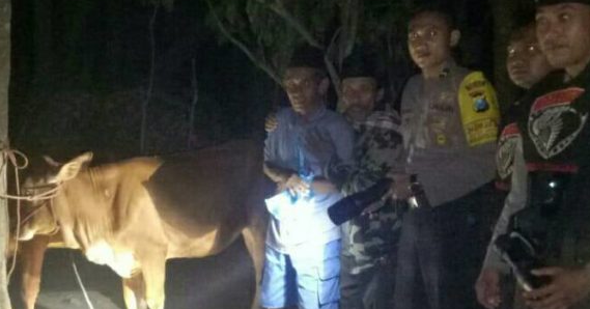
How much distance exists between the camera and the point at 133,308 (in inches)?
256

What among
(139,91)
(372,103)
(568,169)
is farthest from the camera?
(139,91)

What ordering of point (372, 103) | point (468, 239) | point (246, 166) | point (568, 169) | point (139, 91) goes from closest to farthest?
1. point (568, 169)
2. point (468, 239)
3. point (372, 103)
4. point (246, 166)
5. point (139, 91)

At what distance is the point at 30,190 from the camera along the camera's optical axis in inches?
244

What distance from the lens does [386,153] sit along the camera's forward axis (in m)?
5.24

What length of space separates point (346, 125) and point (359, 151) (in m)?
0.18

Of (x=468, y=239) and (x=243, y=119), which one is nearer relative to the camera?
(x=468, y=239)

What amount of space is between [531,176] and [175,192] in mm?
3729

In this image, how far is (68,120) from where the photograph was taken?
48.8ft

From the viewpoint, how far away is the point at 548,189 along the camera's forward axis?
3.27m

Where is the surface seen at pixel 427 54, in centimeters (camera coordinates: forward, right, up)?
(473, 72, 54)

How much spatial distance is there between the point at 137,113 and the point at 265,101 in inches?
93.1

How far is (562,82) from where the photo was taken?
140 inches

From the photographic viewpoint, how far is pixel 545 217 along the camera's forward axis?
327 cm

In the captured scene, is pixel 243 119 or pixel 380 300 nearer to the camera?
pixel 380 300

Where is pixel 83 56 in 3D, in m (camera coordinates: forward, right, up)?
(17.13, -4.32, 2.01)

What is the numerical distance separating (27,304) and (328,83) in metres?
2.86

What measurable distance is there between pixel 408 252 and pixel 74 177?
2780 mm

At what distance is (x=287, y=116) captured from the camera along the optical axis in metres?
5.62

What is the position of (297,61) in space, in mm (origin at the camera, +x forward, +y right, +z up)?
(5561, 9, 601)

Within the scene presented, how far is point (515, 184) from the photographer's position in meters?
3.76

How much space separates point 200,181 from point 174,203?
325 mm

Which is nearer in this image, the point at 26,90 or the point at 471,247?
the point at 471,247
